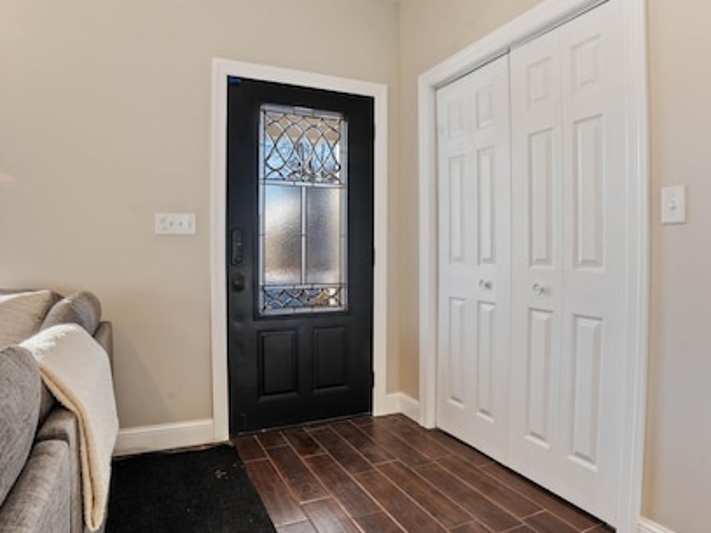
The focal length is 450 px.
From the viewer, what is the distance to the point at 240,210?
2568mm

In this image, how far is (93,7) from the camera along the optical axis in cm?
226

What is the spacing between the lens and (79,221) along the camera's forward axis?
2.27 m

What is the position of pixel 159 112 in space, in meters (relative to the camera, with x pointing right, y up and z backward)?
(-1.05, 0.83, -2.39)

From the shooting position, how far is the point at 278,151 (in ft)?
8.73

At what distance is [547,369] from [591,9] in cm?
151

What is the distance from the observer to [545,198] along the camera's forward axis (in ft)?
6.58

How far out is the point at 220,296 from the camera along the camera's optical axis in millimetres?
2545

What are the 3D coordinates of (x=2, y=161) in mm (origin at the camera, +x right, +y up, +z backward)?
(-1697, 508, -2136)

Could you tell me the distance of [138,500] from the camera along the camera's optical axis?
1.94 m

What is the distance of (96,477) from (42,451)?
239mm

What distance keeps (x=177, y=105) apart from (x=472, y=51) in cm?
161

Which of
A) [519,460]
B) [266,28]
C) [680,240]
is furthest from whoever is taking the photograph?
[266,28]

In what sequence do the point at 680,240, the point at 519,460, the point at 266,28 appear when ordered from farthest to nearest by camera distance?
the point at 266,28, the point at 519,460, the point at 680,240

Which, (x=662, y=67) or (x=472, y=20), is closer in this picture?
(x=662, y=67)

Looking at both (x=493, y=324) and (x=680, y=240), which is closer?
(x=680, y=240)

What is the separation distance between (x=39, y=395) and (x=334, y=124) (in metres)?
2.34

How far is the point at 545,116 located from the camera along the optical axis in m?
1.98

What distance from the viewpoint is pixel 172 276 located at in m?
2.47

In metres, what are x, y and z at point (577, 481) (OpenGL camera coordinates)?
(0.91, -0.88, -1.90)

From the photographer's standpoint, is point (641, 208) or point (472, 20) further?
point (472, 20)

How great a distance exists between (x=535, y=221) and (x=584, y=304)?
1.44 feet

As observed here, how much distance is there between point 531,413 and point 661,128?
1306mm
